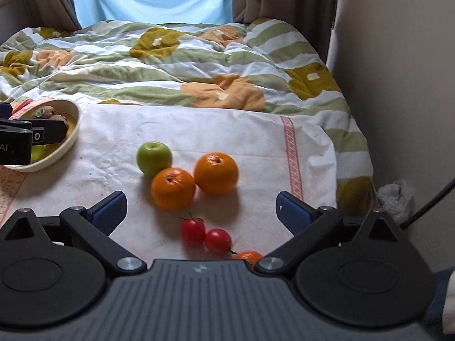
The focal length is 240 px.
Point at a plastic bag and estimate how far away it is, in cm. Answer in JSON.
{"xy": [394, 196], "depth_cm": 56.0}
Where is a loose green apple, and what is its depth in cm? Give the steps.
Position in the image: (153, 158)
Endpoints: (138, 165), (169, 148)
Apparent size = √((169 - 138)² + (165 - 148)²) = 35 px
Actual size ≈ 5.2 cm
Distance = focal length × actual size / apparent size = 240 × 5.2 / 35 = 35.7 cm
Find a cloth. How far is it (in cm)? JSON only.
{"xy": [118, 138], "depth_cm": 41.6}
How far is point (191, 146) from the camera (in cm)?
39.8
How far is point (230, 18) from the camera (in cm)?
144.7
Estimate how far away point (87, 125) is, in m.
0.44
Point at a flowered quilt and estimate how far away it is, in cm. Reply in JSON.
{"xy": [163, 66], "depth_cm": 93.3}
